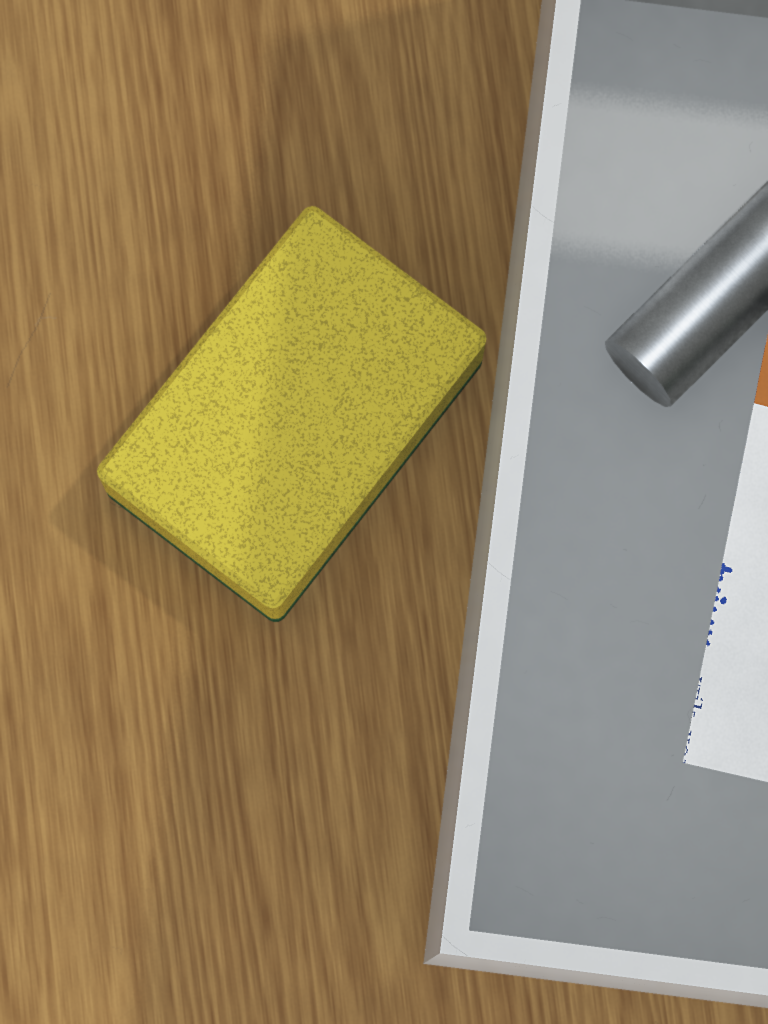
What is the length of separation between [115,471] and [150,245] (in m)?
0.08

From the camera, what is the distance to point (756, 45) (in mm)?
840

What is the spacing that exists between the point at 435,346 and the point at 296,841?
14.8 cm

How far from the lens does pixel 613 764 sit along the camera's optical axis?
0.80 m

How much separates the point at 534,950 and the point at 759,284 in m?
0.25

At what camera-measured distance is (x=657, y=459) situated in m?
0.82

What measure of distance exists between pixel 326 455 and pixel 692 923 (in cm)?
17.0

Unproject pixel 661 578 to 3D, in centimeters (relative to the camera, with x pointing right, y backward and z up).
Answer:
(8.1, -81.1, -1.9)

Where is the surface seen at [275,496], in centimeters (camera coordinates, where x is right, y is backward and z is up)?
(-3.1, -78.5, 0.4)

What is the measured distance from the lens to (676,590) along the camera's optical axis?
81.0 cm

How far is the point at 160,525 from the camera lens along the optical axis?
78.5cm

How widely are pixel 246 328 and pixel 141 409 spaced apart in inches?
1.91

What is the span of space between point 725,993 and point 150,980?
19.7cm

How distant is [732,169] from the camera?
2.732 ft

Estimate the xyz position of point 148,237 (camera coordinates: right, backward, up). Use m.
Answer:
(-0.071, -0.831, 0.082)

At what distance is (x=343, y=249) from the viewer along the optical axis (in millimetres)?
797

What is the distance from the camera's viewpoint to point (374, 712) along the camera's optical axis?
0.81 metres

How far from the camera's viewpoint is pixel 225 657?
2.654 ft
